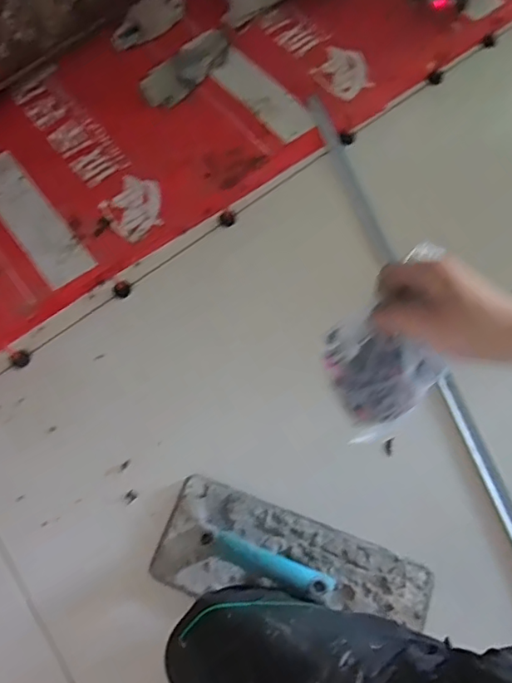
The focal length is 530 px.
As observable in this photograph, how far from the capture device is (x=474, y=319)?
395 mm

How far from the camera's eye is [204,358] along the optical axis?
82.2cm

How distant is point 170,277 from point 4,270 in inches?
11.46

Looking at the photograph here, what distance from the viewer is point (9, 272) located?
35.34 inches

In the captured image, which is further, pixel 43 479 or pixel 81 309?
pixel 81 309

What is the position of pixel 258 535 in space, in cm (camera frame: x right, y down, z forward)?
(0.4, 25.9, 70.4)

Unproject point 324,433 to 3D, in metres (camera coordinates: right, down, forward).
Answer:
(0.102, 0.137, 0.785)

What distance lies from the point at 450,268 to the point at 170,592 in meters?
0.564

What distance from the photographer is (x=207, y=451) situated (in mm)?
774

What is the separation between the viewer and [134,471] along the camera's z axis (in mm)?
762

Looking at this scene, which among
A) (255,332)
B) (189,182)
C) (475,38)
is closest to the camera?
(255,332)

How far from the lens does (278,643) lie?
20.26 inches

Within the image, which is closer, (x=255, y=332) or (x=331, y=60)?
(x=255, y=332)

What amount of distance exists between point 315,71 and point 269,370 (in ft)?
2.038

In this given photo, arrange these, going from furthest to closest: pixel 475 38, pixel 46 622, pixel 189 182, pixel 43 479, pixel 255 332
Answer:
1. pixel 475 38
2. pixel 189 182
3. pixel 255 332
4. pixel 43 479
5. pixel 46 622

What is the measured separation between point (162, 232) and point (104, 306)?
164 mm

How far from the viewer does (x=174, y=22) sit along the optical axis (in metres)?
1.098

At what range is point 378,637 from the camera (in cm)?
49.9

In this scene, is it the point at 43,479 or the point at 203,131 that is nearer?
the point at 43,479

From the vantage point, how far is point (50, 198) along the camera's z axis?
95.2 centimetres

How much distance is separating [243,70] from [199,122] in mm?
151

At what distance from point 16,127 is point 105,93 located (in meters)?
0.187

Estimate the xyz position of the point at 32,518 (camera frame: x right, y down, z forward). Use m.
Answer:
(-0.309, 0.244, 0.730)
